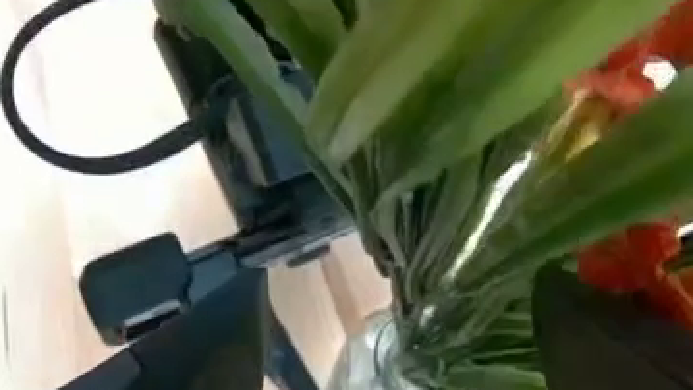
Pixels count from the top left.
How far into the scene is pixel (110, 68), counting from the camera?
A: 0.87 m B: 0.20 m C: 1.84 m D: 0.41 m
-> D
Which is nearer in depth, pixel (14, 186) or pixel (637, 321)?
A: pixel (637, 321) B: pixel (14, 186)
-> A
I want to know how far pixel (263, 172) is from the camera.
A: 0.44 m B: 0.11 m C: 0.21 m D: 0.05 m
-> C
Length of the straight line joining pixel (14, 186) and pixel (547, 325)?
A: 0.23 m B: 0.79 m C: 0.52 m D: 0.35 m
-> D
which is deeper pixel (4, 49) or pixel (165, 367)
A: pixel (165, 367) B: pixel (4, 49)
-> B
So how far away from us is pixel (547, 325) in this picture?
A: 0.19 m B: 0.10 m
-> B
